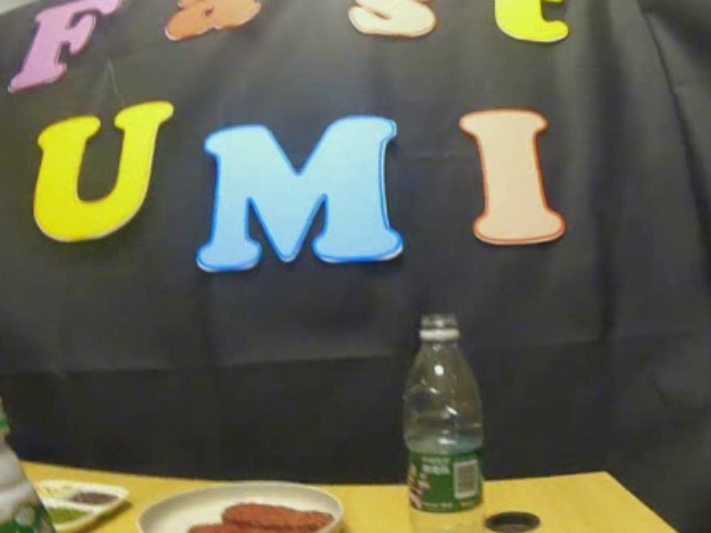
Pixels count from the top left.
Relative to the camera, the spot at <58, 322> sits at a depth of 910 mm.
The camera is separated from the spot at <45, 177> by 996 mm.
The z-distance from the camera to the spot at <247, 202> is 911 mm.
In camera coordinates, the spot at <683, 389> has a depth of 685 mm.
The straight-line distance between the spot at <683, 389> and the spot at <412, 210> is 561 mm.
